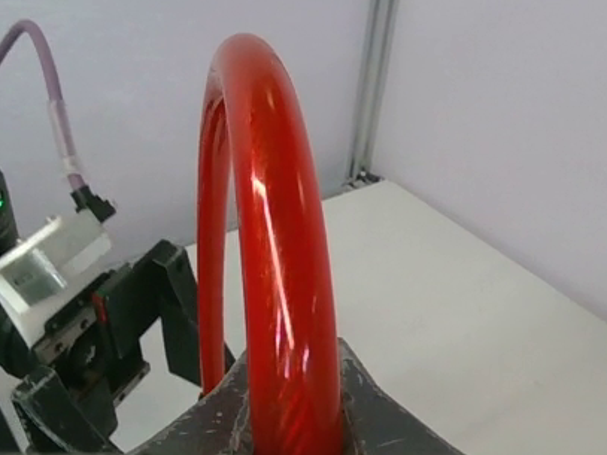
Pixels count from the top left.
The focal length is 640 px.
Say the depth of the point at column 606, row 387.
Around 75.0 centimeters

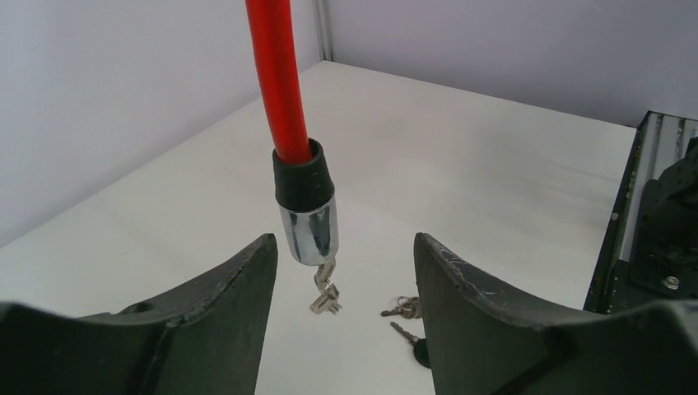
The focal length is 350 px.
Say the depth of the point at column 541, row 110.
Around 66.6 centimeters

